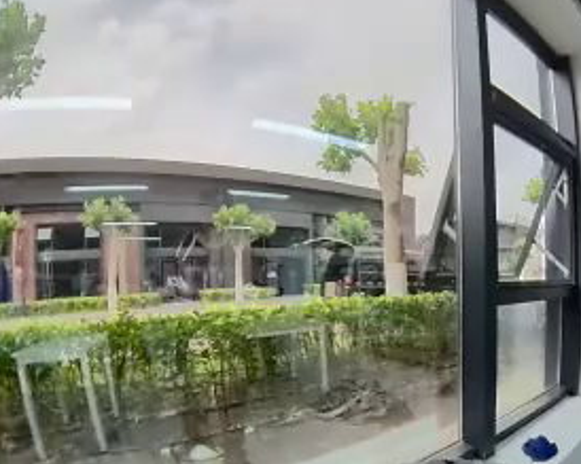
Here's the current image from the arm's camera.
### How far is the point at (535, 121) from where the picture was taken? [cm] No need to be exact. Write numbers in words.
One hundred ten centimetres

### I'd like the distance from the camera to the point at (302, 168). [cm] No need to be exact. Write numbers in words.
Ninety-four centimetres

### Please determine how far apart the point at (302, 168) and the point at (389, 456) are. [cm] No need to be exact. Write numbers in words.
Ninety-four centimetres

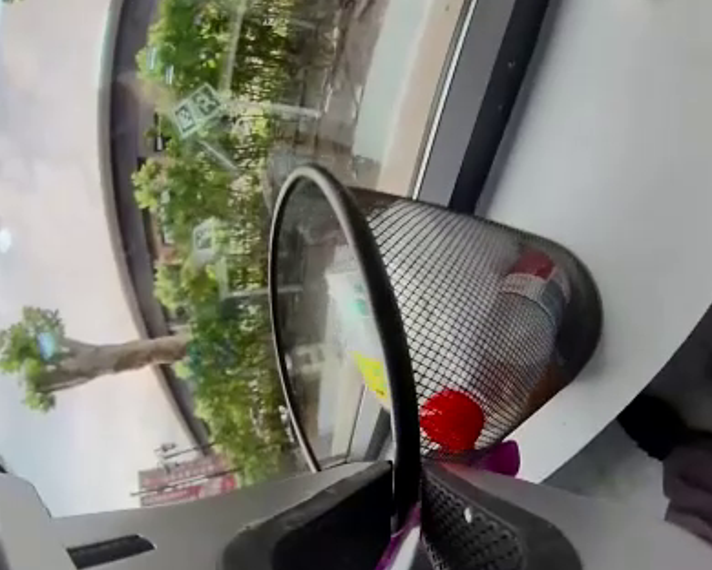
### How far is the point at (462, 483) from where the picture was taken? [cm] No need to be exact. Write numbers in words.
Seven centimetres

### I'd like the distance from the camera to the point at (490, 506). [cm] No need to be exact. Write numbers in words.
Five centimetres

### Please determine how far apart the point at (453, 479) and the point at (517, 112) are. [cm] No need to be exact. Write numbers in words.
Thirty-six centimetres

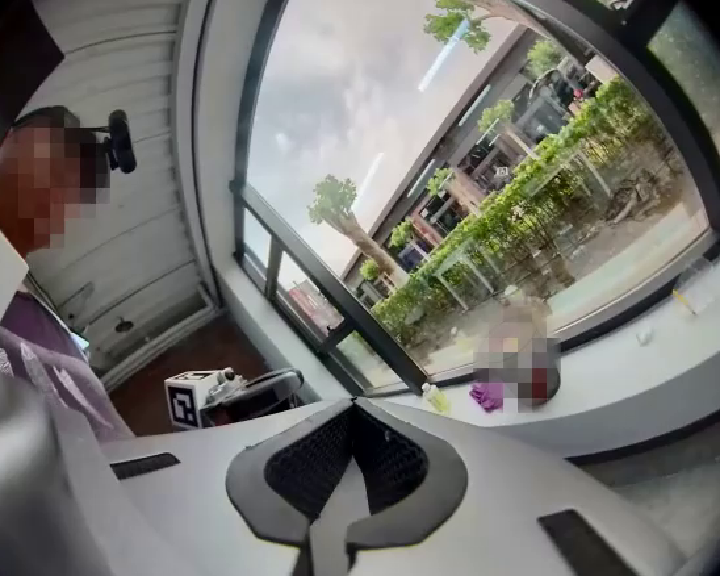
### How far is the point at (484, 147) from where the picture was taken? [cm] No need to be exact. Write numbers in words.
Fifty-six centimetres

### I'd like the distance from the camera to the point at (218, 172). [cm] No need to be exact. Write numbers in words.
One hundred eleven centimetres

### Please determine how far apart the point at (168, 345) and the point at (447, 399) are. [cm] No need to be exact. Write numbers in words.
Two hundred seventy-nine centimetres

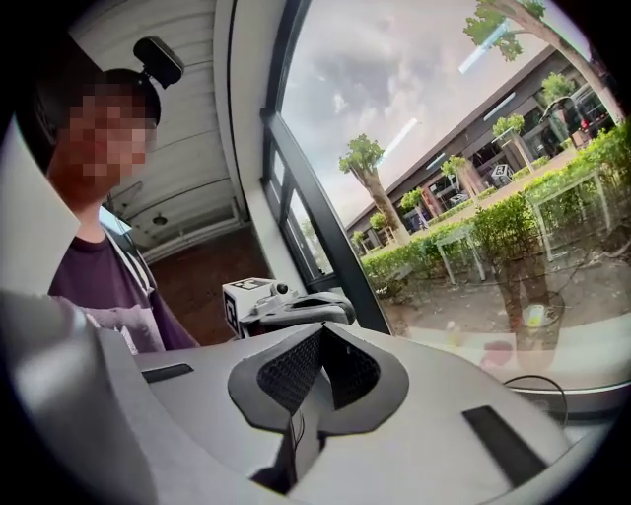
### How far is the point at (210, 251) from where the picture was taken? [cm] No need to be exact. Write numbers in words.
Two hundred two centimetres

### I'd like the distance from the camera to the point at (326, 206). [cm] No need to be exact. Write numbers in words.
Sixty-nine centimetres

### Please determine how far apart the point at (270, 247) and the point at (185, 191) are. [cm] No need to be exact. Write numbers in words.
One hundred thirty-six centimetres

